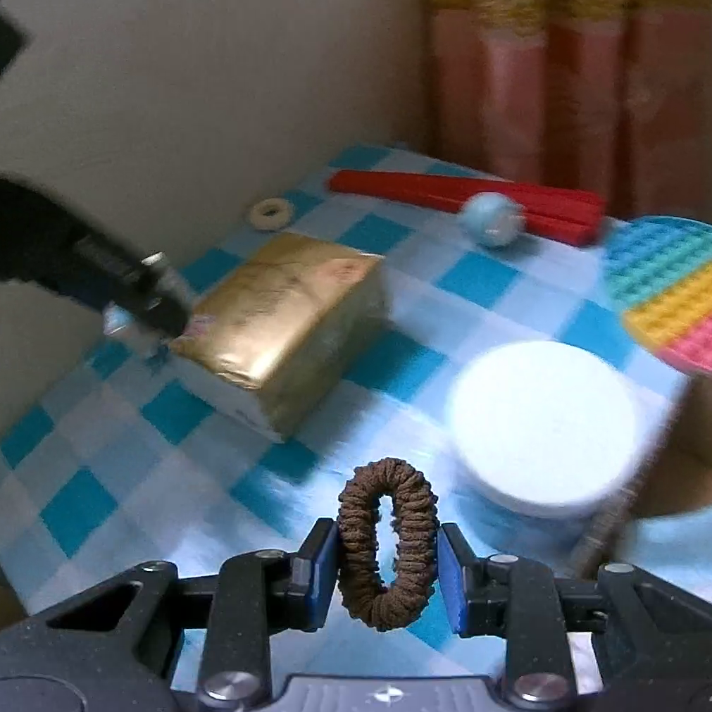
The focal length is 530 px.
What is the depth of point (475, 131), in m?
0.60
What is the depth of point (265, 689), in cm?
6.2
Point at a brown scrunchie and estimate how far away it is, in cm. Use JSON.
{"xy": [384, 608], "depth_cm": 13.8}
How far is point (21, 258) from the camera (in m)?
0.13
